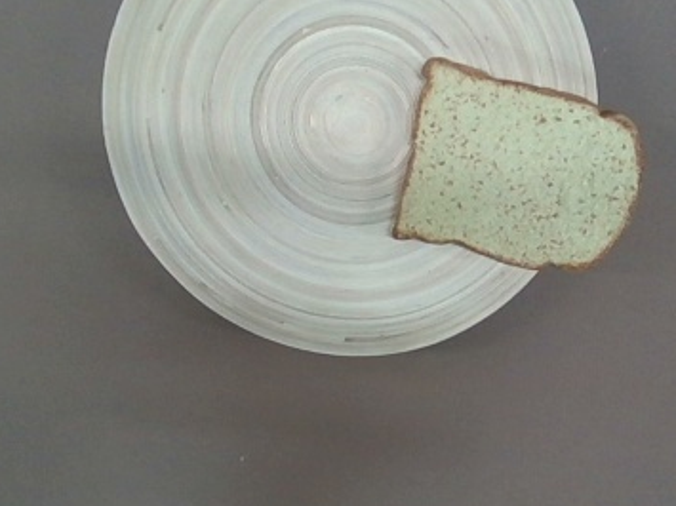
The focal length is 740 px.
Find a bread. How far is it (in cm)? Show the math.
Location: (524, 172)
Endpoints: (411, 146), (634, 197)
Apparent span = sqrt((634 - 411)^2 + (197 - 146)^2) = 229 px
True span: about 14.0 cm
Distance from the camera = focal length * true span / apparent span = 740 * 14.0 / 229 = 45.2 cm
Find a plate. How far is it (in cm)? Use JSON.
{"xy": [282, 19], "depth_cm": 45.0}
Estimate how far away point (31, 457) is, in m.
0.565
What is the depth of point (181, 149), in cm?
46.6
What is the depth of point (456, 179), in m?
0.467
